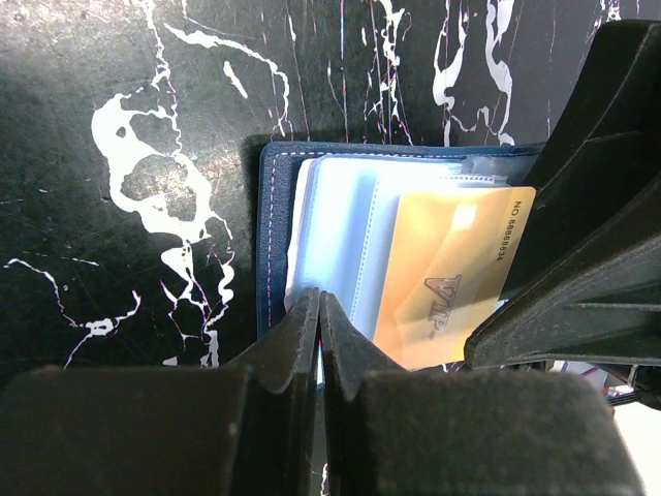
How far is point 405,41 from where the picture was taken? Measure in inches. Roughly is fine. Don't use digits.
Six inches
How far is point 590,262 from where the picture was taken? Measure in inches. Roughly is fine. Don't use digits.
Five inches
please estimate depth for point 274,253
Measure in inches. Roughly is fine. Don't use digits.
Five inches
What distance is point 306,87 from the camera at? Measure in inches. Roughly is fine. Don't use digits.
Five inches
